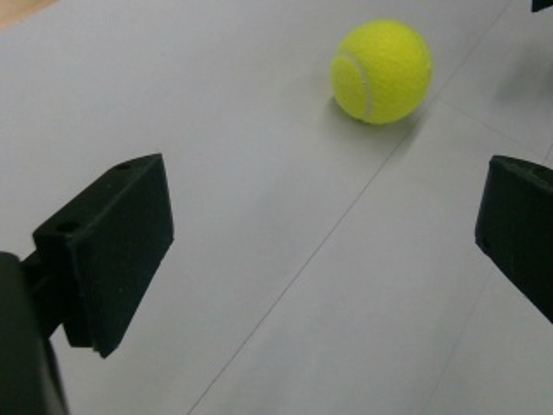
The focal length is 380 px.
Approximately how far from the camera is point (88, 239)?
0.069 meters

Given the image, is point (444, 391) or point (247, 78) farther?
point (247, 78)

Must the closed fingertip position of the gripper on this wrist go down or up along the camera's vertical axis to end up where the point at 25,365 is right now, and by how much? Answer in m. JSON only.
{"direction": "down", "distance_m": 0.025}

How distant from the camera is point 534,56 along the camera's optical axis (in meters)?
0.321

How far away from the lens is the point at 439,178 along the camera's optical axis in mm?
251

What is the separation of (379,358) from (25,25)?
1.151ft

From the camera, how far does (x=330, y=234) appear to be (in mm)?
227

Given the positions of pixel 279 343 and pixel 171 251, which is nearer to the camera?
pixel 279 343

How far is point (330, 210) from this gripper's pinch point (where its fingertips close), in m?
0.130

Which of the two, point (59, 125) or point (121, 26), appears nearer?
point (59, 125)

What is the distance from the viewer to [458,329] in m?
0.202

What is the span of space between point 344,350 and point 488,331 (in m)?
0.083

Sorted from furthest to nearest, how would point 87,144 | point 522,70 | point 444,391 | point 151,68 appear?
point 522,70, point 151,68, point 87,144, point 444,391

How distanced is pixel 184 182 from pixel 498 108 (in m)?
0.248

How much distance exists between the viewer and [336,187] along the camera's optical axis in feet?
0.800

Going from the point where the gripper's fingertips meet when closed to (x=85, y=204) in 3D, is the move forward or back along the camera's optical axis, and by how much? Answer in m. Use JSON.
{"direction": "back", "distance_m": 0.030}

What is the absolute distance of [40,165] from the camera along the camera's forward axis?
0.789ft

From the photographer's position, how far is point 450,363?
19.3 cm

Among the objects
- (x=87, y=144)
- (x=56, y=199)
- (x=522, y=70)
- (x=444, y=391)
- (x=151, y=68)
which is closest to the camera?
(x=444, y=391)

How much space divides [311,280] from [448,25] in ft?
0.921

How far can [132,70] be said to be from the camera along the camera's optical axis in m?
0.285

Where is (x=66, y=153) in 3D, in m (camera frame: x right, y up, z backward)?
(-0.133, 0.035, -0.246)

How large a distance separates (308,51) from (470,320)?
23.3cm

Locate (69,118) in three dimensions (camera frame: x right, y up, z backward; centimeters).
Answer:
(-13.8, 6.0, -26.0)

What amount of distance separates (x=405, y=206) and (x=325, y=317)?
0.091 metres

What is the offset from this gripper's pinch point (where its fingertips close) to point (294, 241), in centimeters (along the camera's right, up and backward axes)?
(-0.1, -2.5, -11.7)

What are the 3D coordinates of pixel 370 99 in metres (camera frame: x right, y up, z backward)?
(0.059, 0.068, -0.231)
